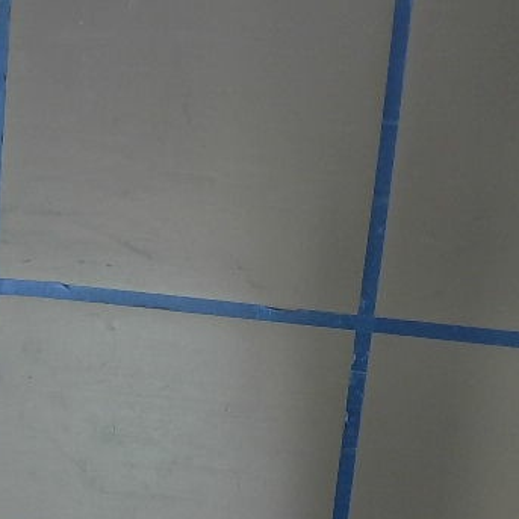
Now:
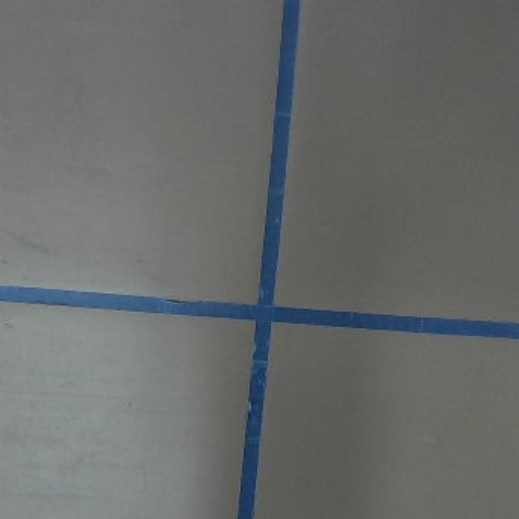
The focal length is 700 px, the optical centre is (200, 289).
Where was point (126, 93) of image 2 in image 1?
[232, 101]
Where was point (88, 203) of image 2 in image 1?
[192, 210]
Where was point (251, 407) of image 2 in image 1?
[349, 418]
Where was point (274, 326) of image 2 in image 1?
[374, 336]
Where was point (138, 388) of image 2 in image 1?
[235, 393]
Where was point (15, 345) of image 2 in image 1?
[117, 347]
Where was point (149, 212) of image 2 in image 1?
[251, 220]
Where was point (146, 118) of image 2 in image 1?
[251, 127]
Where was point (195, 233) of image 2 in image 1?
[297, 241]
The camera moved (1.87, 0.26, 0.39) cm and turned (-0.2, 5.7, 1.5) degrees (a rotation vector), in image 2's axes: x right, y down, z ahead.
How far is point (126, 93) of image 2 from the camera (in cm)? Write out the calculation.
In image 1: (232, 101)
Lens distortion: small
With the camera's turn undone = (232, 101) rotated by (0.2, -5.7, -1.5) degrees = (157, 98)
Shift in x = 157 - 126 = 31 px
Pixels from centre = 157 - 200 = -43 px
Depth = (focal length · move right - pixels from centre · move ahead) / shift = (700 · 1.87 - (-43) · 0.39) / 31 = (1309 - (-16.77)) / 31 = 1325.77 / 31 = 42.8 cm
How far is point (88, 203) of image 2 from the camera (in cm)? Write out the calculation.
In image 1: (192, 210)
Lens distortion: small
With the camera's turn undone = (192, 210) rotated by (0.2, -5.7, -1.5) degrees = (120, 208)
Shift in x = 120 - 88 = 32 px
Pixels from centre = 120 - 200 = -80 px
Depth = (focal length · move right - pixels from centre · move ahead) / shift = (700 · 1.87 - (-80) · 0.39) / 32 = (1309 - (-31.2)) / 32 = 1340.2 / 32 = 41.9 cm
